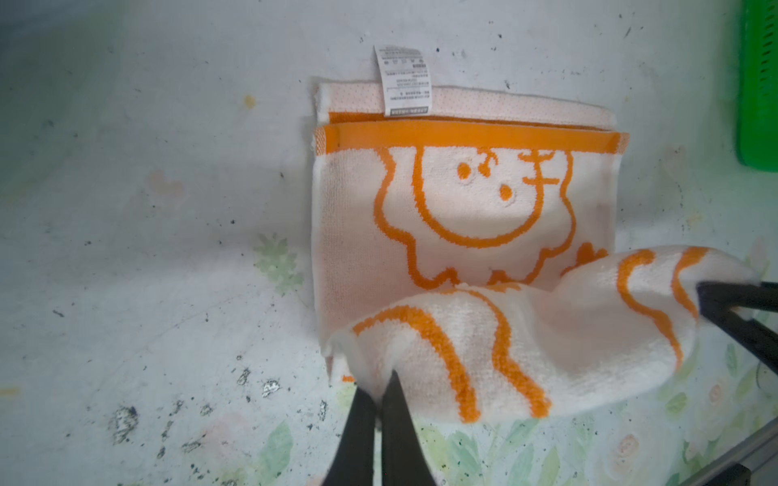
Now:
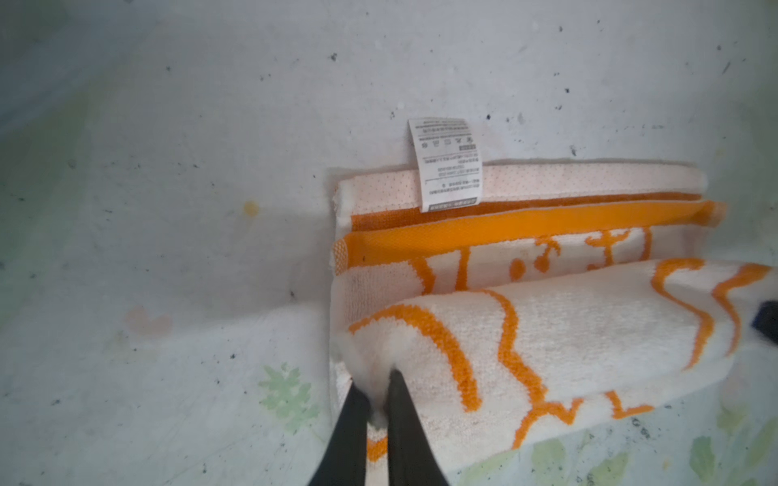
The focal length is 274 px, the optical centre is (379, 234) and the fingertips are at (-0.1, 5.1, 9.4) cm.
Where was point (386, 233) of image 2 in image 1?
[357, 125]
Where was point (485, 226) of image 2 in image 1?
[436, 130]
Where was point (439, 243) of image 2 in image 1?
[398, 138]
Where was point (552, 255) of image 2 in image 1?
[492, 164]
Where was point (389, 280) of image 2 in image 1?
[359, 163]
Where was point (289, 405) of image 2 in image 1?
[278, 270]
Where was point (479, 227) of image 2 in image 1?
[431, 129]
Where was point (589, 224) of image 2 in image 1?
[521, 142]
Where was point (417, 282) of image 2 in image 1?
[381, 166]
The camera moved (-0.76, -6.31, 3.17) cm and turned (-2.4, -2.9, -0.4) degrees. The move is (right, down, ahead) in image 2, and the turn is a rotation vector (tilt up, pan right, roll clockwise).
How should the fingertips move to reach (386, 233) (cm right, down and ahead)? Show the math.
Match in image 1: (357, 125)
Lens distortion: small
Without the rotation = (357, 125) rotated by (2.4, 2.9, 0.4) degrees = (371, 112)
Shift in y = 112 − 233 = -121 px
Pixels from centre = 112 − 234 = -122 px
Depth = (focal length × move down − pixels from centre × move ahead) / shift = (274 × (-6.31) − (-122) × 3.17) / (-121) = (-1728.94 − (-386.74)) / (-121) = -1342.2 / (-121) = 11.1 cm
Right of the camera = (x − centre x) × depth / focal length = (386 − 379) × 11.1 / 274 = 0.3 cm
Down from the camera = (y − centre y) × depth / focal length = (233 − 234) × 11.1 / 274 = 0.0 cm
From the fingertips = (right, down, depth) − fingertips = (0.3, 0.0, 11.1) − (-0.1, 5.1, 9.4) = (0.4, -5.1, 1.7) cm
Would the fingertips close on that exact spot? no
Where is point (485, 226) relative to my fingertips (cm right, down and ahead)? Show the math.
Match in image 1: (436, 130)
Lens distortion: small
Without the rotation = (436, 130) rotated by (2.4, 2.9, 0.4) degrees = (453, 116)
Shift in y = 116 − 226 = -110 px
Pixels from centre = 116 − 234 = -118 px
Depth = (focal length × move down − pixels from centre × move ahead) / shift = (274 × (-6.31) − (-118) × 3.17) / (-110) = (-1728.94 − (-374.06)) / (-110) = -1354.88 / (-110) = 12.3 cm
Right of the camera = (x − centre x) × depth / focal length = (485 − 379) × 12.3 / 274 = 4.8 cm
Down from the camera = (y − centre y) × depth / focal length = (226 − 234) × 12.3 / 274 = -0.4 cm
From the fingertips = (right, down, depth) − fingertips = (4.8, -0.4, 12.3) − (-0.1, 5.1, 9.4) = (4.9, -5.5, 2.9) cm
Would the fingertips close on that exact spot? no
